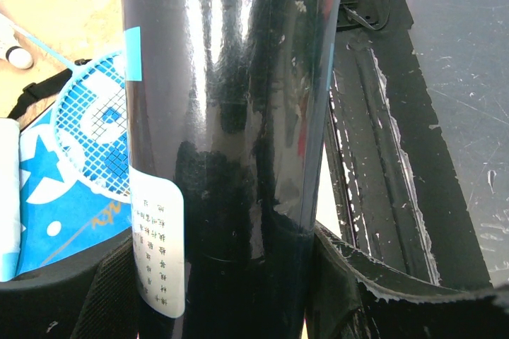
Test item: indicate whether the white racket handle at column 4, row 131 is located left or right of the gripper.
Left.

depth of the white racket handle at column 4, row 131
Around 13.7 inches.

